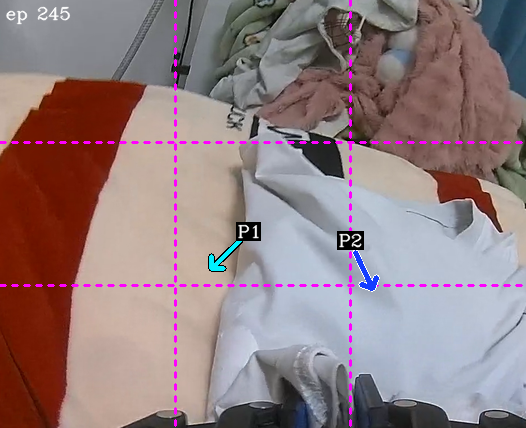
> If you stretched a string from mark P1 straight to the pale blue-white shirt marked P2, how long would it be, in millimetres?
91 millimeters
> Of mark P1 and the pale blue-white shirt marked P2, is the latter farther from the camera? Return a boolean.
false
